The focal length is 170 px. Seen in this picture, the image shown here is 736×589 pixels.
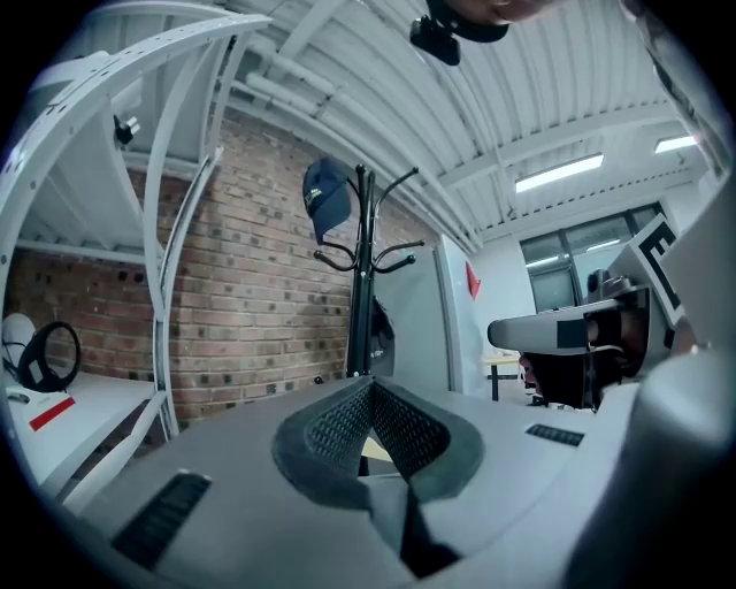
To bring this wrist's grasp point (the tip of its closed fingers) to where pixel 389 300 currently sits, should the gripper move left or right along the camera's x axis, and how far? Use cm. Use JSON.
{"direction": "right", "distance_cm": 7.7}

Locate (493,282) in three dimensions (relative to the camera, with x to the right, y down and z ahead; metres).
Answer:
(2.402, -0.163, 2.934)

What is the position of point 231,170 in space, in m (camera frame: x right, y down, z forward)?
(-0.672, -0.587, 0.610)

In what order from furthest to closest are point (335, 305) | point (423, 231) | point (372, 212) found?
point (423, 231), point (335, 305), point (372, 212)

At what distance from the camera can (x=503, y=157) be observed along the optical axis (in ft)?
4.14

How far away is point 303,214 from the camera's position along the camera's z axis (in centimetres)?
88.2

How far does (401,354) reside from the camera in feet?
2.18

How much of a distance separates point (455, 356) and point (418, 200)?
5.537 ft

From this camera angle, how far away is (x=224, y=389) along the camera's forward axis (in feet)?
1.59

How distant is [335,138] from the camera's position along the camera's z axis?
3.091 feet

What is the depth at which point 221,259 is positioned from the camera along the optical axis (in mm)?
567

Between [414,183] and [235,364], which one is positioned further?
[414,183]

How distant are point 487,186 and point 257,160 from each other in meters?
2.67

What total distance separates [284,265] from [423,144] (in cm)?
174.2

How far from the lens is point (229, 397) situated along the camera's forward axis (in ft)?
1.60

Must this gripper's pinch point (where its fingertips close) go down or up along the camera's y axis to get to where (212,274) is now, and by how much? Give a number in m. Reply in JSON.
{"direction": "up", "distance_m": 0.117}

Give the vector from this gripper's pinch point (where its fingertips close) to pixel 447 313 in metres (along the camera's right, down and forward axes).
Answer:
(0.253, 0.022, 0.437)

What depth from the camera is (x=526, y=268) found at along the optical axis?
252.6 cm

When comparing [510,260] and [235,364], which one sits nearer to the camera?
[235,364]

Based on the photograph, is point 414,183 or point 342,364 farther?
point 414,183

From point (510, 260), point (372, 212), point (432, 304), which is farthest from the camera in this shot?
point (510, 260)

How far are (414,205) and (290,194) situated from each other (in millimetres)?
1418

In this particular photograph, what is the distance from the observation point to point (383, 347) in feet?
1.64

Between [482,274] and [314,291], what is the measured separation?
341.3 cm

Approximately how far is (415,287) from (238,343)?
72.6 centimetres

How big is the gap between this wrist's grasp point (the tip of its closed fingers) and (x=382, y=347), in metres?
0.41

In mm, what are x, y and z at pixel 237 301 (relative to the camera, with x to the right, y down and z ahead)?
(-526, 44, 593)
